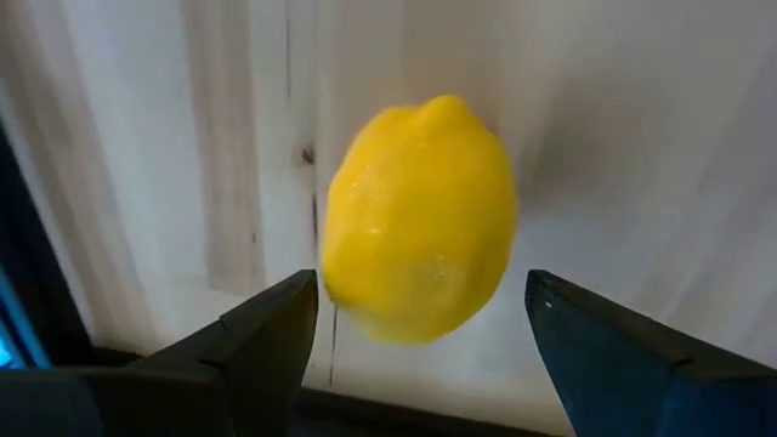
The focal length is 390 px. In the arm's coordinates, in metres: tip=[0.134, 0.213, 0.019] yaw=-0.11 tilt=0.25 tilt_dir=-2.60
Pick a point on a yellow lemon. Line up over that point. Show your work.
Yellow lemon: at (418, 219)
Where the gripper would land: (427, 290)
Error right in the picture: about -0.001 m
Error up in the picture: about 0.028 m
Picture right, in the arm's axes = (cos(yaw), sin(yaw)) = (cos(-0.11), sin(-0.11)) = (0.994, -0.110)
Picture up, in the arm's axes = (-sin(yaw), cos(yaw)) = (0.110, 0.994)
Move = error right * picture right + error up * picture up = -0.001 * (0.994, -0.110) + 0.028 * (0.110, 0.994) = (0.002, 0.028) m
New position = tip + move = (0.134, 0.213) + (0.002, 0.028) = (0.136, 0.241) m
Distance to move = sqrt(0.002^2 + 0.028^2) = 0.028 m
Already lined up (within 0.02 m)? 0.028 >= 0.02, so no
